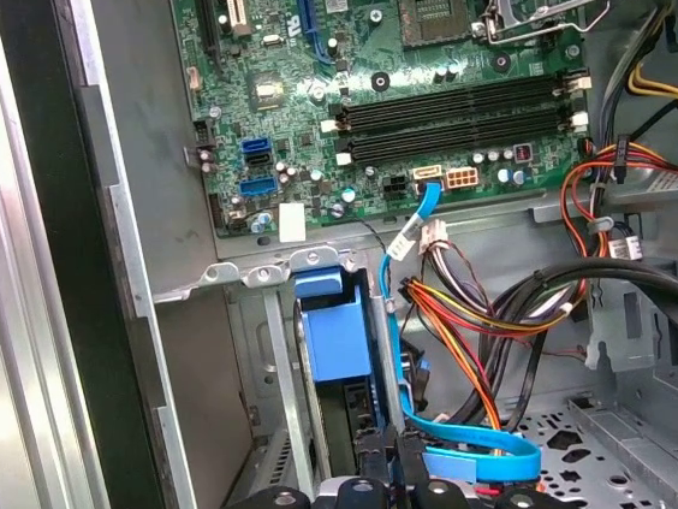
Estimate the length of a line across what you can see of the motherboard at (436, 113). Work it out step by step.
Actual size ≈ 24.9 cm
Endpoints: (191, 113), (586, 113)
Apparent size = 586 - 191 = 395 px
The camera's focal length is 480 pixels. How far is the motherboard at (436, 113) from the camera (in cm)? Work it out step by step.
Distance = focal length × actual size / apparent size = 480 × 24.9 / 395 = 30.3 cm
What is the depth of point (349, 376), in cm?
17.7
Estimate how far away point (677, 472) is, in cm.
24.3
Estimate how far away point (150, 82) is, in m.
0.258
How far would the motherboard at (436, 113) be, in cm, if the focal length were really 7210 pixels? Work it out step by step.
Distance = focal length × actual size / apparent size = 7210 × 24.9 / 395 = 454.5 cm
